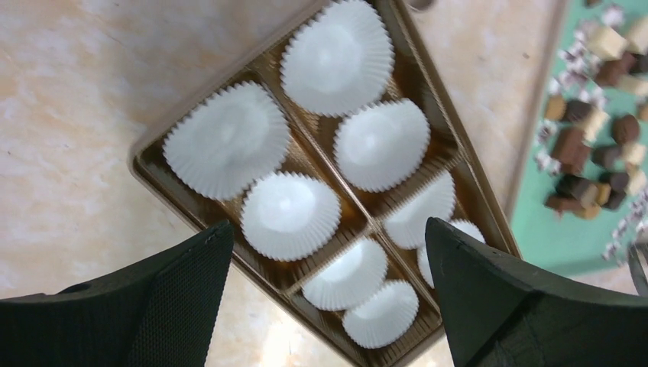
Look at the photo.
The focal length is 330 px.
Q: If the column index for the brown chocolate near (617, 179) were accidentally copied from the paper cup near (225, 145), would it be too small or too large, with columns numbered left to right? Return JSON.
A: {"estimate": "too small"}
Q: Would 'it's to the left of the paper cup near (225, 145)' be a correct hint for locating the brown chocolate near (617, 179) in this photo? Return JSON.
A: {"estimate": "no"}
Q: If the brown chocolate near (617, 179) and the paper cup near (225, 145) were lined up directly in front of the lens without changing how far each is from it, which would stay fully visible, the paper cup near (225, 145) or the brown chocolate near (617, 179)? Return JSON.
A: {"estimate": "the paper cup"}
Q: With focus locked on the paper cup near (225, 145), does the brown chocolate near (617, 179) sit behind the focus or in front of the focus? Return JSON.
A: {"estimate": "behind the focus"}
